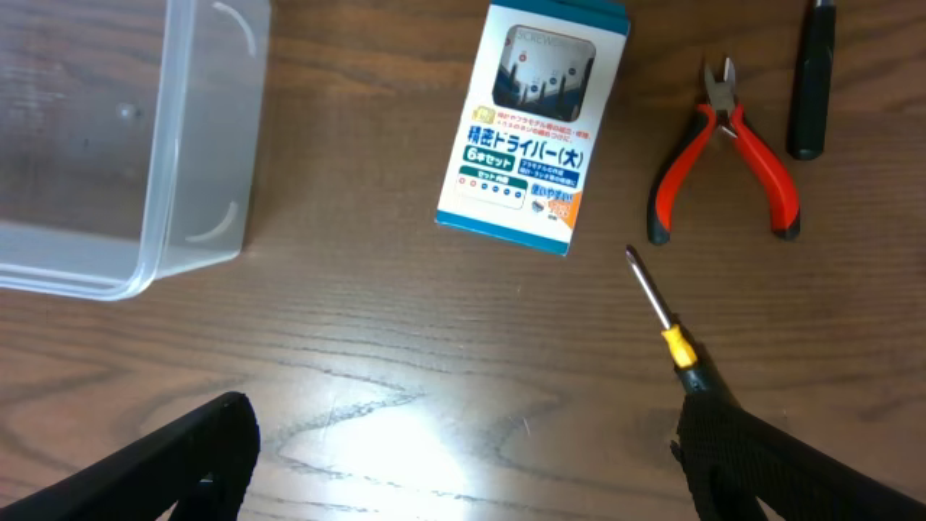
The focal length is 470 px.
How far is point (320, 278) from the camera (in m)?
0.288
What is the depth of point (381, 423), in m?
0.291
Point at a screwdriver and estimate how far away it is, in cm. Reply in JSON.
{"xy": [699, 377], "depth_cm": 26.7}
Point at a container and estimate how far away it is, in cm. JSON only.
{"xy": [133, 73], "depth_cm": 28.8}
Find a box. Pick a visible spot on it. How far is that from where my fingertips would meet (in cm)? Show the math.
Where the fingertips would meet: at (457, 430), depth ≈ 9.5 cm
Box: at (551, 48), depth ≈ 25.1 cm
Forward = object depth − fingertip depth = 25.1 − 9.5 = 15.6 cm
Right of the fingertips ≈ 5.0 cm
Down from the fingertips ≈ -14.8 cm
Total distance = √(forward² + right² + down²) = √(15.6² + 5.0² + (-14.8)²) = 22.1 cm
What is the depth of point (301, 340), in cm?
29.1
